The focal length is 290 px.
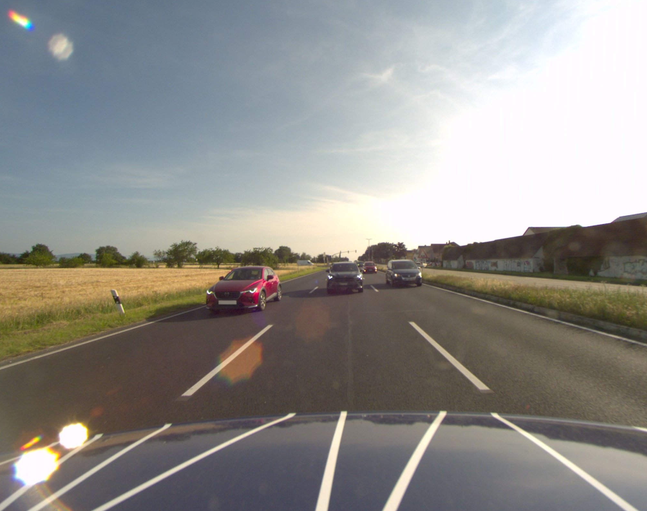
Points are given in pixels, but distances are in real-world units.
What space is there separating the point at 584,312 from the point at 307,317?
728 centimetres

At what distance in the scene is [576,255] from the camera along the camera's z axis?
34623mm

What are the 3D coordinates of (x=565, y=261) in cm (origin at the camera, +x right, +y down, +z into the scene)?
(3389, 80, 3848)

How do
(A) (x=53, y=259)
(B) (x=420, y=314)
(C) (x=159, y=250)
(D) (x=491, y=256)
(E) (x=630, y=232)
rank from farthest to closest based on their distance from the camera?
1. (A) (x=53, y=259)
2. (C) (x=159, y=250)
3. (D) (x=491, y=256)
4. (E) (x=630, y=232)
5. (B) (x=420, y=314)

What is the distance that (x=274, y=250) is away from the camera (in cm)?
6971

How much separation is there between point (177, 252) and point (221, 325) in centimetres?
6902

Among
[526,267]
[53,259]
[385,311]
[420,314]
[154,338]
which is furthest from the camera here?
[53,259]

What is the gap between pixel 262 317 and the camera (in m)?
9.50

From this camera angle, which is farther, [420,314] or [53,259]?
[53,259]

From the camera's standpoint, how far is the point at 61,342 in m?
6.87

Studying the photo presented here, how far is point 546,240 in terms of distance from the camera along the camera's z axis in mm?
43529

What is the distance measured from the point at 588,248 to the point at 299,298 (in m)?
38.9

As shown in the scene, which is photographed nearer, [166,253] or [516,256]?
[516,256]

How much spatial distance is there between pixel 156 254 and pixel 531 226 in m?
91.7

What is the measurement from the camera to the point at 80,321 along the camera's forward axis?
429 inches

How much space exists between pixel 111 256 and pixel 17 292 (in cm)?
7549

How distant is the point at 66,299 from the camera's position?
54.2ft

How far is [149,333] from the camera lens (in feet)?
25.7

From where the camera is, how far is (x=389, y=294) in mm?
14372

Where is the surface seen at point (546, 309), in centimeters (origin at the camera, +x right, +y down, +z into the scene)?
(622, 152, 767)

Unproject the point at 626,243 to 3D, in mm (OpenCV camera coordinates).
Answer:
(32146, -1273, 28806)

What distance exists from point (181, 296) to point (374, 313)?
501 inches

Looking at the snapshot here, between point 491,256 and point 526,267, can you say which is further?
point 491,256
